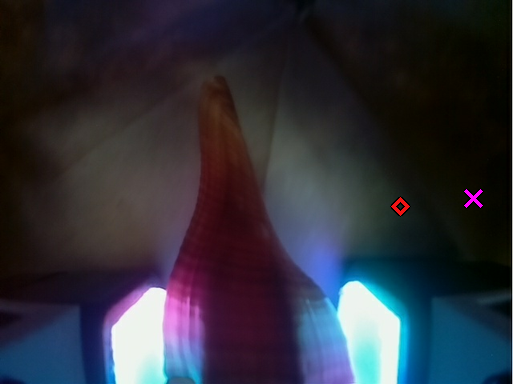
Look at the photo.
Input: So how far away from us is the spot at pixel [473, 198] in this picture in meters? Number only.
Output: 0.086
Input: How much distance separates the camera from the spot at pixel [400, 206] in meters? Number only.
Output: 0.086
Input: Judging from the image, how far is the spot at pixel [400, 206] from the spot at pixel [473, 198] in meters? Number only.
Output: 0.028
